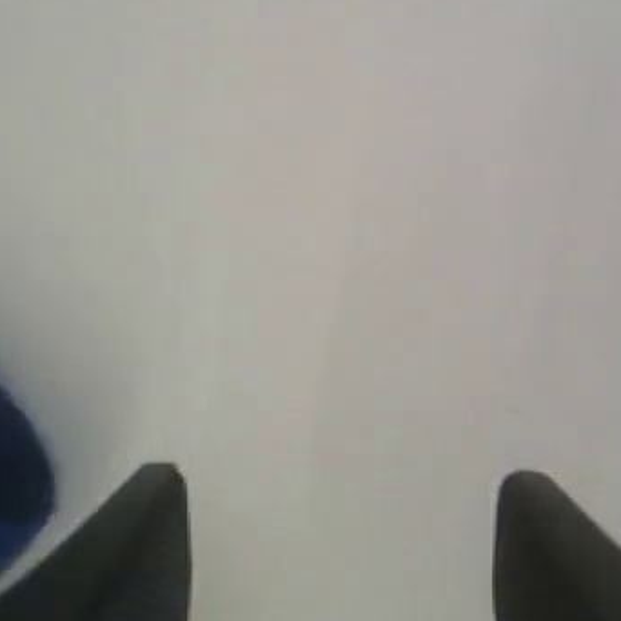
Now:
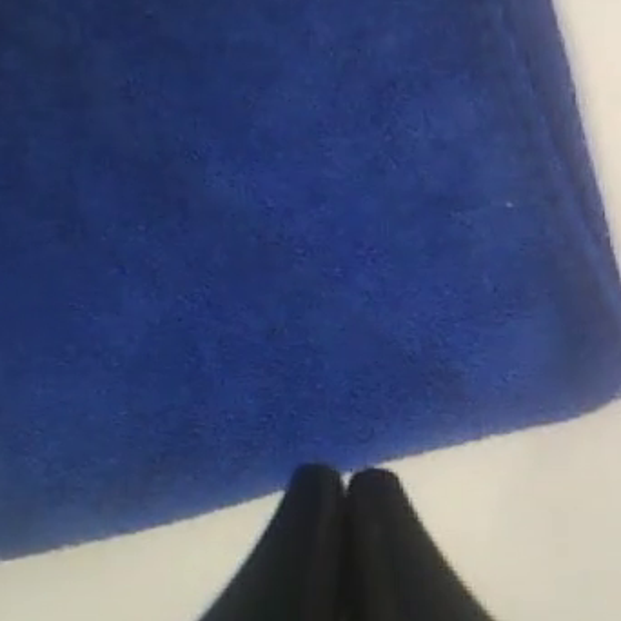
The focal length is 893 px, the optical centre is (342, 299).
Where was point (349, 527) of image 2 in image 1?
on the gripper
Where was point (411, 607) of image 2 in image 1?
on the gripper
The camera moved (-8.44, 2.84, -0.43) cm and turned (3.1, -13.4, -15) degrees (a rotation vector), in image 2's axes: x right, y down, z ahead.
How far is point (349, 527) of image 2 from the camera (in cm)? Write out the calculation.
Same point in image 1: it moves with the camera, so can't triangulate
Depth by eye ≈ 9.8 cm
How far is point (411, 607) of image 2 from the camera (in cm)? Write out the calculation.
Same point in image 1: it moves with the camera, so can't triangulate
Depth by eye ≈ 8.2 cm
